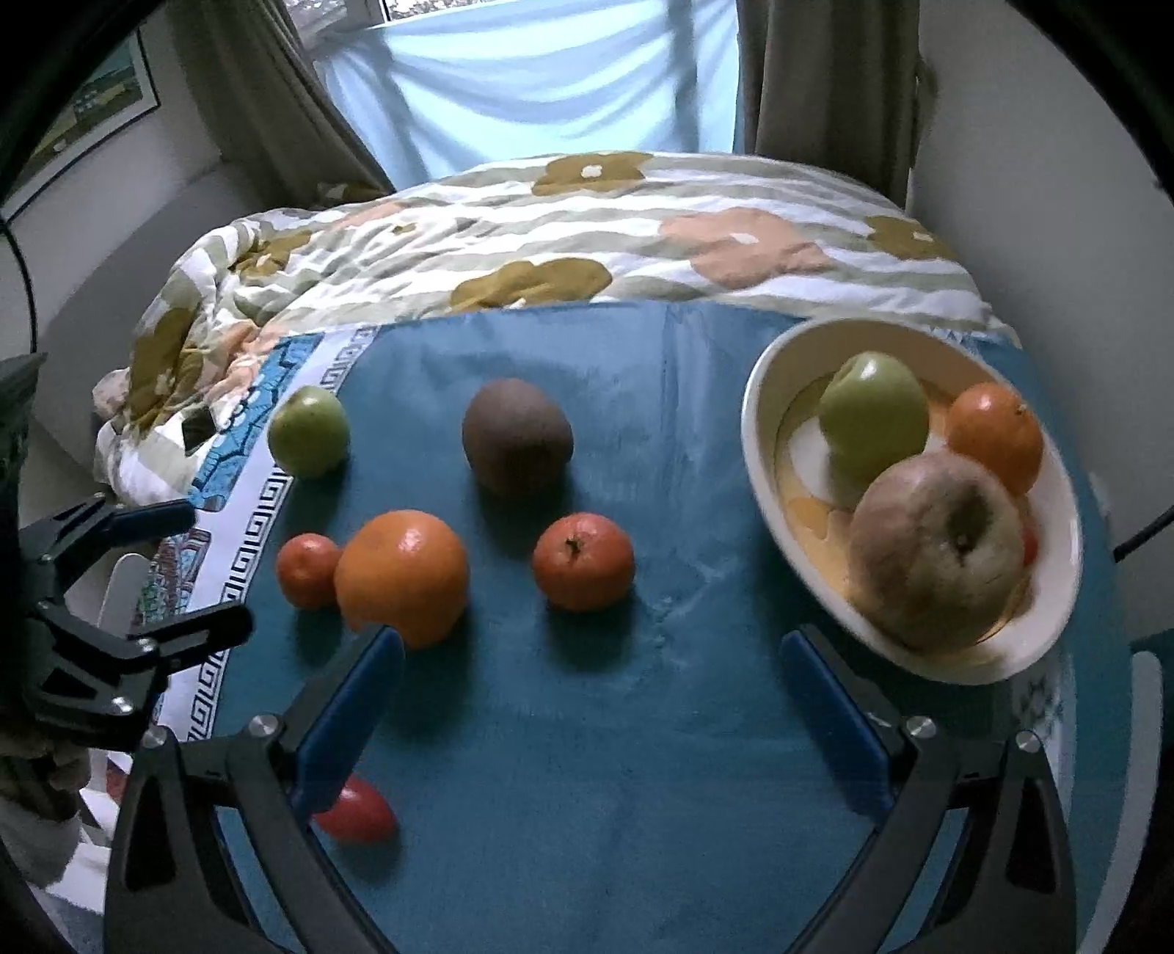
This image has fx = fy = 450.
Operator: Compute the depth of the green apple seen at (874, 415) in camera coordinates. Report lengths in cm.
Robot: 15.6 cm.
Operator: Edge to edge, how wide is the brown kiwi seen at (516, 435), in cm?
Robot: 4.8 cm.
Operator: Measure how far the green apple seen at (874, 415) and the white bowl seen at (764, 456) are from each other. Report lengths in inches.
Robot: 2.0 in.
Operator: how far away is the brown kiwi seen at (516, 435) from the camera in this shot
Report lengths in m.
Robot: 0.186 m.
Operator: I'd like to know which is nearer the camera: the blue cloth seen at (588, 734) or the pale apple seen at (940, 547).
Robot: The pale apple.
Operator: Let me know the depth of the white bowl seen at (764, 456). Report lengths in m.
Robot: 0.176 m.
